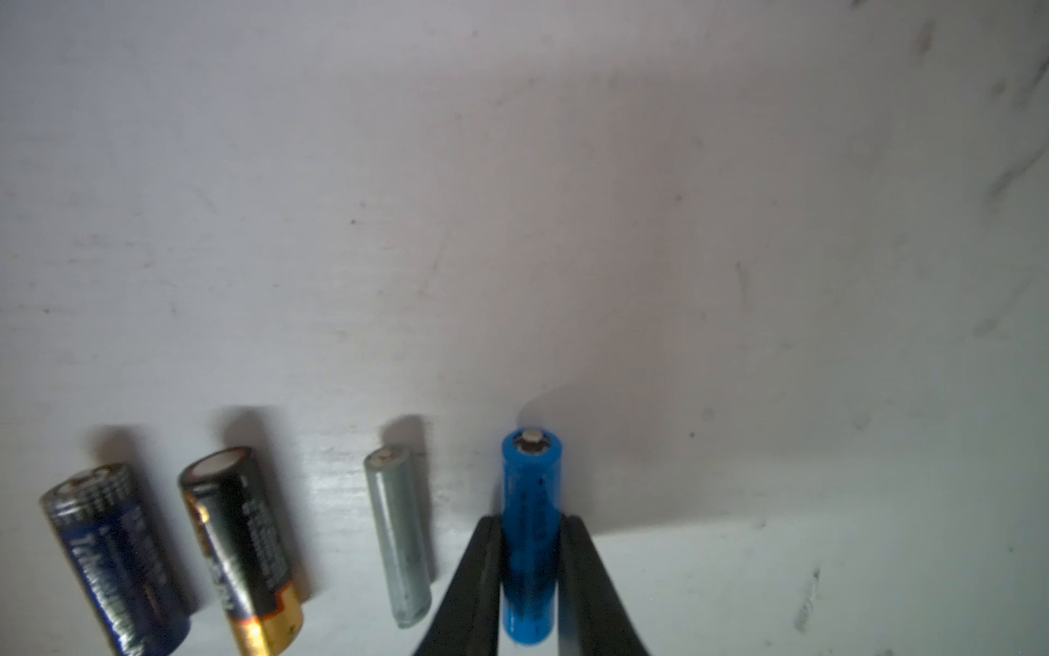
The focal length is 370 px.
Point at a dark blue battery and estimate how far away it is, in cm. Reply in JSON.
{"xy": [116, 556], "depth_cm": 8.5}
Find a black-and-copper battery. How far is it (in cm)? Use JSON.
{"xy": [243, 540], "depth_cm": 8.3}
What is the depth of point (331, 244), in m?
0.078
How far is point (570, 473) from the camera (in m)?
0.093
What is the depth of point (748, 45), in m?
0.072
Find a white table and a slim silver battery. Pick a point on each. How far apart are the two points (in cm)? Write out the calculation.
White table: at (624, 227), depth ≈ 7.9 cm
Slim silver battery: at (398, 533), depth ≈ 8.7 cm
Difference across the image ≈ 8.4 cm
Depth difference = 8.7 − 7.9 = 0.8 cm
Total distance = √(difference across the image² + depth difference²) = √(8.4² + 0.8²) = 8.4 cm
